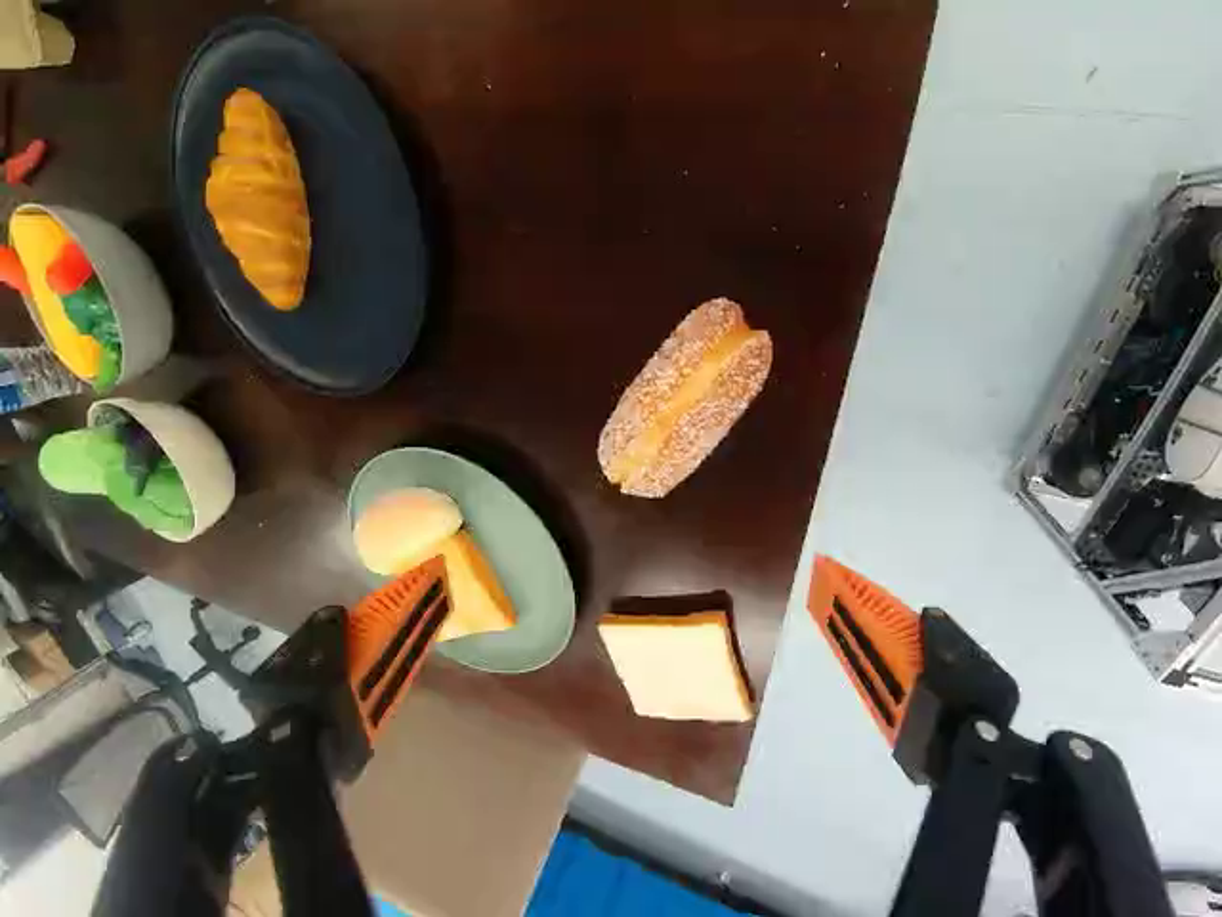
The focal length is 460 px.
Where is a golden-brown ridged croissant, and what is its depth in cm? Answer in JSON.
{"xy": [260, 201], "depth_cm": 30.9}
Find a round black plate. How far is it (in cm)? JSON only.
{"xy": [361, 287], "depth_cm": 34.8}
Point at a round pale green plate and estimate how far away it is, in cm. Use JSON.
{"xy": [548, 583], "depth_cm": 40.7}
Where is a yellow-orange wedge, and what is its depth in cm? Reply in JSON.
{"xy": [478, 591], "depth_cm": 42.2}
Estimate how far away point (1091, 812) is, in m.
0.087
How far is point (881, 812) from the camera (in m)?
1.394
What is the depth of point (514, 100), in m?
0.263
